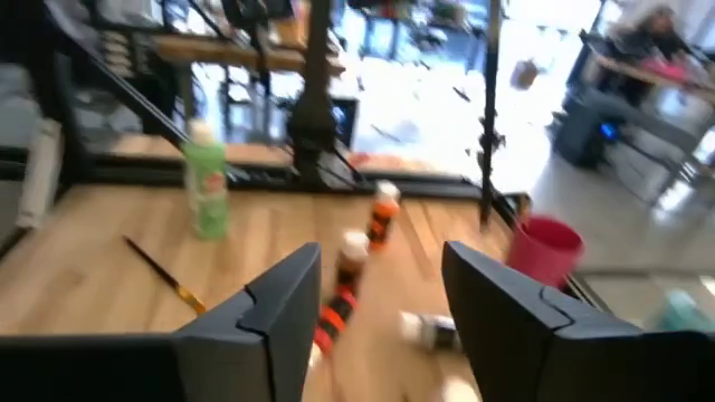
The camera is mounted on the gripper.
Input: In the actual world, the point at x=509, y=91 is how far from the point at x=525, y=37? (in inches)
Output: 24.1 inches
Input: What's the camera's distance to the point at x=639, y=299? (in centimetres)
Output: 183.2 centimetres
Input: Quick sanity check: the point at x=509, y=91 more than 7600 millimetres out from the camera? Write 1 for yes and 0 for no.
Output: 0
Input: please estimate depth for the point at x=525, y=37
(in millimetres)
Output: 4169 millimetres
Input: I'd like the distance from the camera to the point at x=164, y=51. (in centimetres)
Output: 138.3 centimetres
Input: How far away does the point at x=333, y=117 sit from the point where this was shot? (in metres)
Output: 0.574 metres
